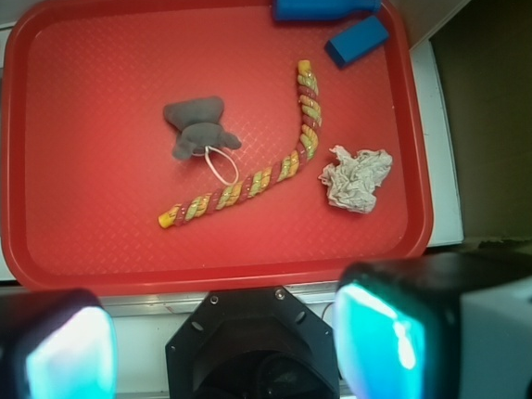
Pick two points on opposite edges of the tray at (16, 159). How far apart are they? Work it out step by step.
True size ≈ 40.2 cm
Opposite edges: (1, 150), (419, 123)
Apparent size = √((419 − 1)² + (150 − 123)²) = 419 px
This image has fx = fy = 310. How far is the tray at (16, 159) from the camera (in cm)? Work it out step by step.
Depth = focal length × true size ÷ apparent size = 310 × 40.2 ÷ 419 = 29.7 cm
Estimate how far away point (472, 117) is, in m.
0.27
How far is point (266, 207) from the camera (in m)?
0.29
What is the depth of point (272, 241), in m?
0.29
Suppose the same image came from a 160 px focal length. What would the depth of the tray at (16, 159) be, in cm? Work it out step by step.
Depth = focal length × true size ÷ apparent size = 160 × 40.2 ÷ 419 = 15.4 cm
